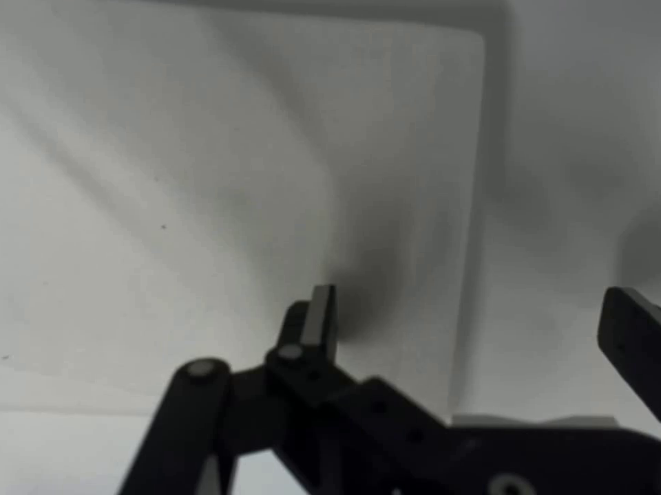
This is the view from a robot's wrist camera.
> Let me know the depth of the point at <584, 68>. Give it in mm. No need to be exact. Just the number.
148
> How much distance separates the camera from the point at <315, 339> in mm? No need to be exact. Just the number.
126
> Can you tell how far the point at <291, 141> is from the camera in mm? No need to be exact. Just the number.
169
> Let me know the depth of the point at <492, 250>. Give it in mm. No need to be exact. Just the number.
171
